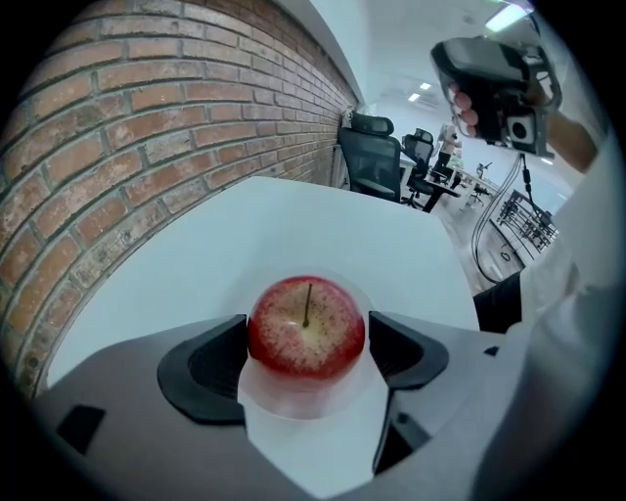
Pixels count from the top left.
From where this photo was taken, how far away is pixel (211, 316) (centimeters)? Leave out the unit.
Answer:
13.8
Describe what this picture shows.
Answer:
A gripper with black fingertips holds a red apple over a white table beside a brick wall, with office chairs and a person's hand holding a dark device in the background.
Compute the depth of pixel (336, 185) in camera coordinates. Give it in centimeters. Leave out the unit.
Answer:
153.9
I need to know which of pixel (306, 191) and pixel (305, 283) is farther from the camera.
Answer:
pixel (306, 191)
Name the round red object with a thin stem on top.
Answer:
An apple
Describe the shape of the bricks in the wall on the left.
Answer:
The bricks are rectangular, though the lens makes their rows look curved.
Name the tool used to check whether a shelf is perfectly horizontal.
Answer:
A spirit level
